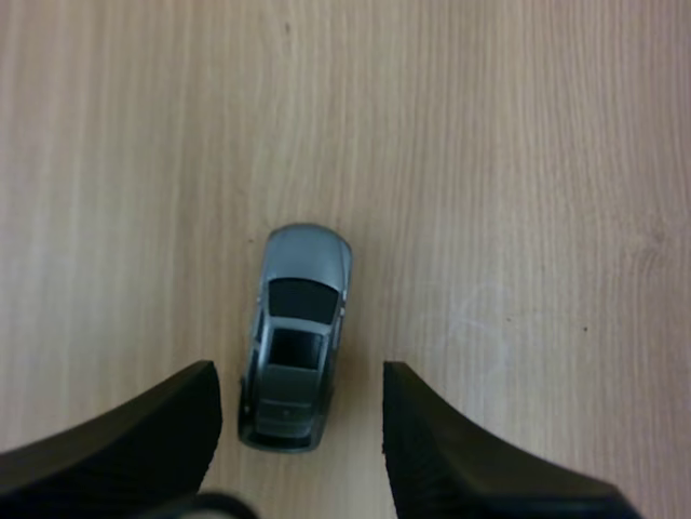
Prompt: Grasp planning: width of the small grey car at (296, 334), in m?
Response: 0.025

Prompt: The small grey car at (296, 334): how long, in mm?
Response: 67

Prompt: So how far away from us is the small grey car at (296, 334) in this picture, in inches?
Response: 4.6

